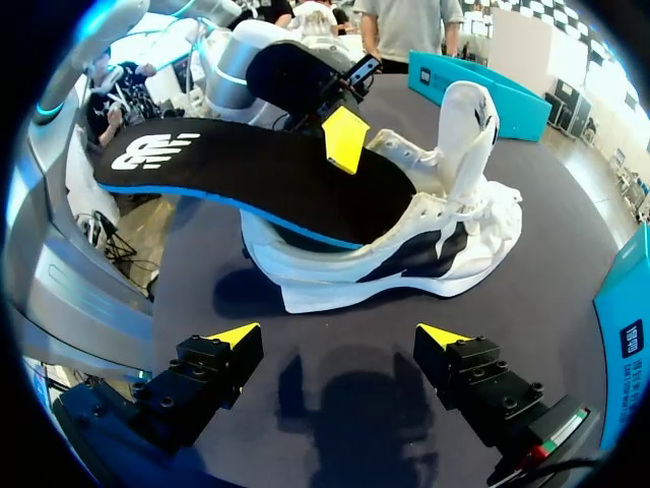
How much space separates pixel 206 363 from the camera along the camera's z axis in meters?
0.07

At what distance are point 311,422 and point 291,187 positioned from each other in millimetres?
189

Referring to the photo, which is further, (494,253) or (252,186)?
(494,253)

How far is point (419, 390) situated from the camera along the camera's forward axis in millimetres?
150

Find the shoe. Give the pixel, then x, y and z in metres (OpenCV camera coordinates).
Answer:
[447,245], at (0.085, -0.004, 0.153)

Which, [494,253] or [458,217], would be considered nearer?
[458,217]

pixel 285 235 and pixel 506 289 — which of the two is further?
pixel 506 289

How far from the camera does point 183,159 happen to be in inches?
3.06

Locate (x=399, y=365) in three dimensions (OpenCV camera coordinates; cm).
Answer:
(5.4, 10.3, 16.5)

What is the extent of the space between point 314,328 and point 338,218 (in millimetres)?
120

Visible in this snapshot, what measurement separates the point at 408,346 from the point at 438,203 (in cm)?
12.8

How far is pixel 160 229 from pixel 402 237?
6.789ft

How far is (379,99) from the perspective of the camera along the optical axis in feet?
1.54

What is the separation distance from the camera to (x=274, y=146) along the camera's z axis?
4.15 inches

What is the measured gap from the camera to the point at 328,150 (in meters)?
0.12

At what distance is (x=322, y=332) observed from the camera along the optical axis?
0.19 meters

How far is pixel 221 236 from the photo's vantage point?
0.855 ft

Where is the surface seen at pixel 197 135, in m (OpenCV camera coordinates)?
(-0.075, -0.061, 0.083)
